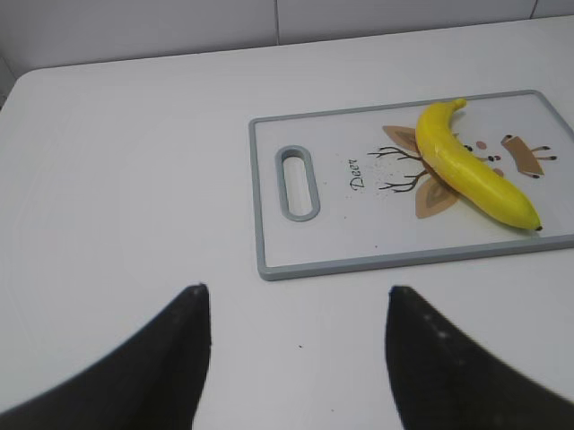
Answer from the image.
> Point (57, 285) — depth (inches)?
15.9in
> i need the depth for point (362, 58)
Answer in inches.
24.6in
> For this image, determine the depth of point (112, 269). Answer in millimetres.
412mm
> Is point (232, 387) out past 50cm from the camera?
nope
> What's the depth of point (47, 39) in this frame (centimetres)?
62.4cm
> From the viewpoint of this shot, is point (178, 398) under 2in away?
nope
